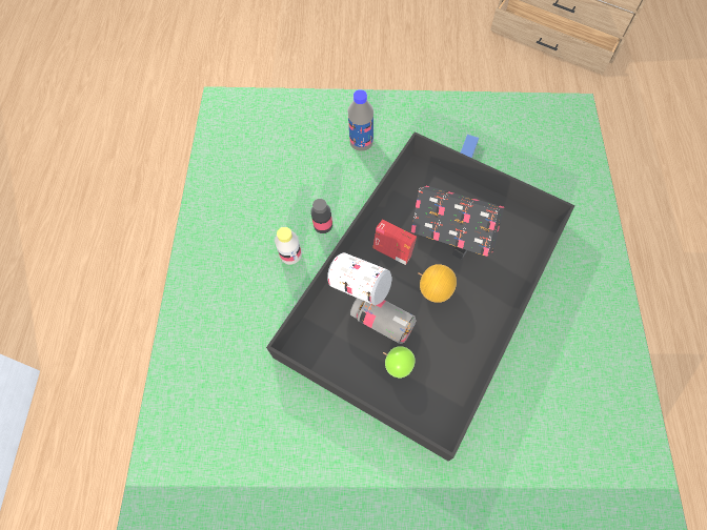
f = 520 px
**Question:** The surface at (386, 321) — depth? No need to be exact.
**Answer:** About 104 centimeters.

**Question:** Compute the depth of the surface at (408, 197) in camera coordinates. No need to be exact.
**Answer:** About 123 centimeters.

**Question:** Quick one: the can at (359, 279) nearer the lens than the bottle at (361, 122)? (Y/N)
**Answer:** Y.

